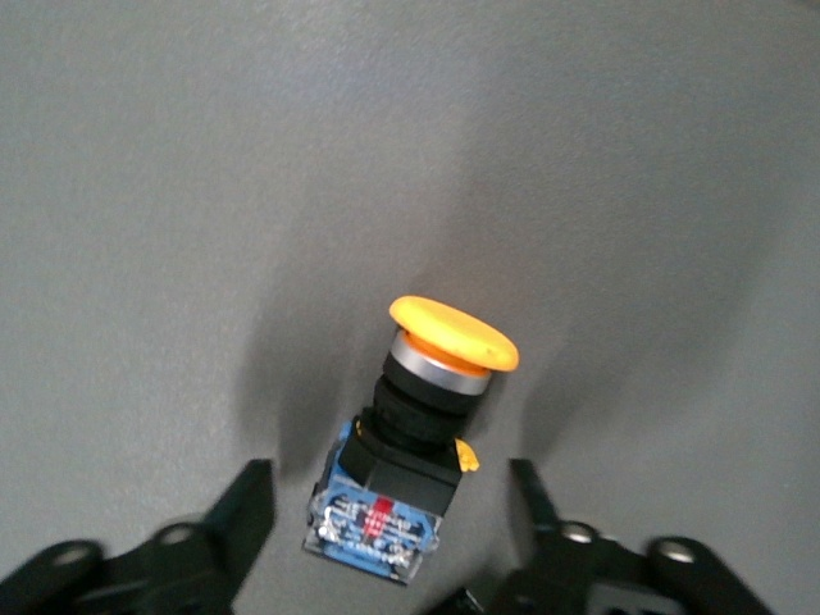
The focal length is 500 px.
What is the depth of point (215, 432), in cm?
16.0
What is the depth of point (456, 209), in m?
0.155
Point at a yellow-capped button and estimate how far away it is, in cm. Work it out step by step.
Location: (451, 336)
Edges: (389, 308), (517, 366)
Size in the image = √((517 − 389)² + (366 − 308)²) = 141 px
Real size ≈ 3.8 cm
Depth = focal length × real size ÷ size in the image = 500 × 3.8 ÷ 141 = 13.5 cm
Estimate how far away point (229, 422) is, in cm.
16.0
